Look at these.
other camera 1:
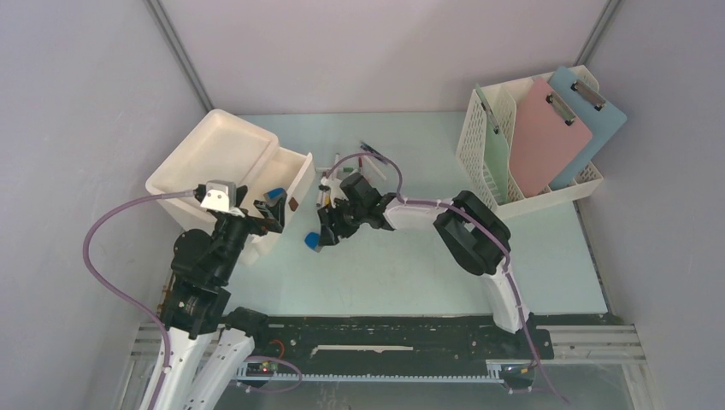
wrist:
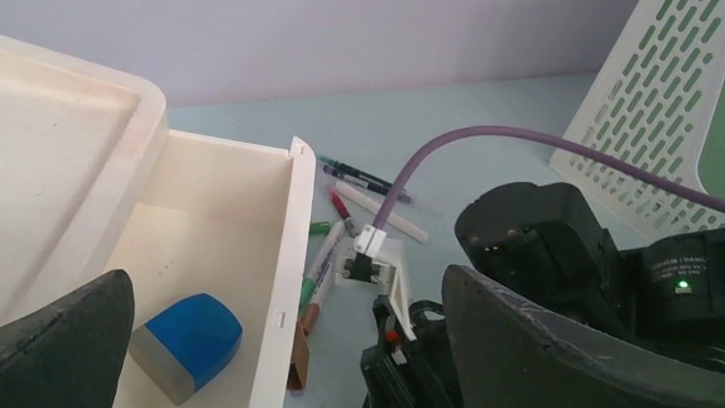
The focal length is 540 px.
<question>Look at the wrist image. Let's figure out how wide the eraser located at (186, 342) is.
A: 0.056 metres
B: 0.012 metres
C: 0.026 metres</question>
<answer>A</answer>
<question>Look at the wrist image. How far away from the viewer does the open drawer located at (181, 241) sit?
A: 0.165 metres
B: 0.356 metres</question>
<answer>B</answer>
